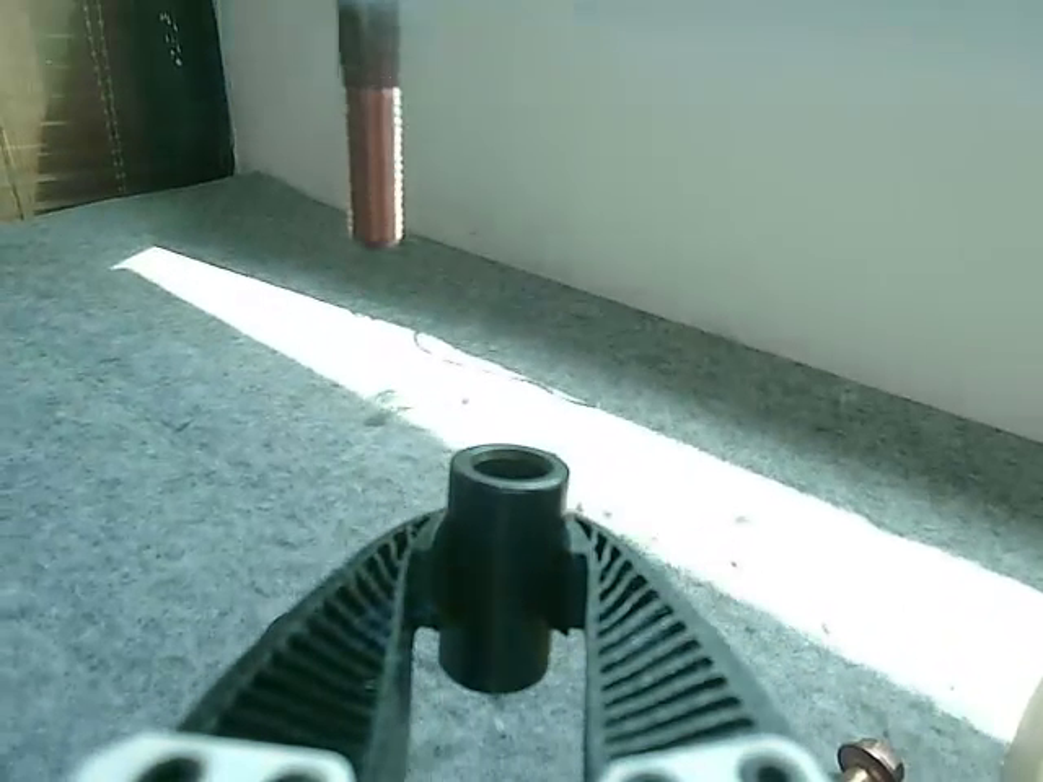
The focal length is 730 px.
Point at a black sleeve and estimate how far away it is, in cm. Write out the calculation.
Position in the image: (502, 562)
Opposite edges: (498, 693), (509, 446)
Apparent size = √((509 - 498)² + (693 - 446)²) = 247 px
Physical size ≈ 3.8 cm
Distance = focal length × physical size / apparent size = 730 × 3.8 / 247 = 11.2 cm
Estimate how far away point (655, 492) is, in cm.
35.0
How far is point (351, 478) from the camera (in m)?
0.34
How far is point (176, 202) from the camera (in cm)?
65.2
